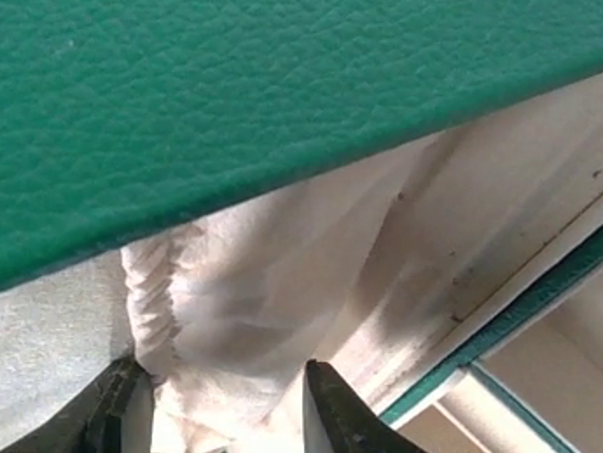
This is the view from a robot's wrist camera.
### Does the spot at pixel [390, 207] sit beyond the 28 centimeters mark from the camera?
no

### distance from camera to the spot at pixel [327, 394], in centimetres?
approximately 11.9 centimeters

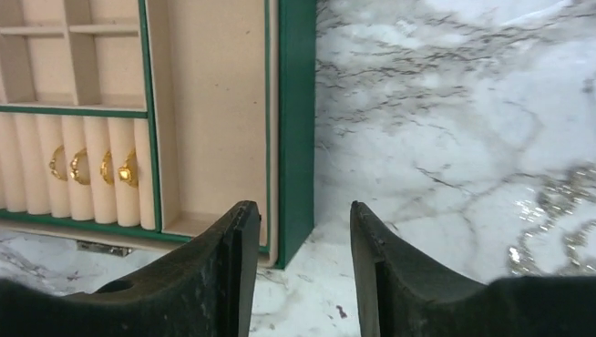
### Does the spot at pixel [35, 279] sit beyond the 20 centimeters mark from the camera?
yes

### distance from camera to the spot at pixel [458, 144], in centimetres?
approximately 21.8 centimeters

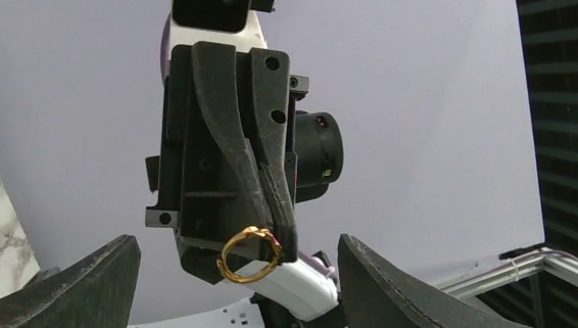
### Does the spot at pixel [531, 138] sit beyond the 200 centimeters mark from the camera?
no

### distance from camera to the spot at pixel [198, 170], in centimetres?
approximately 21.7 centimeters

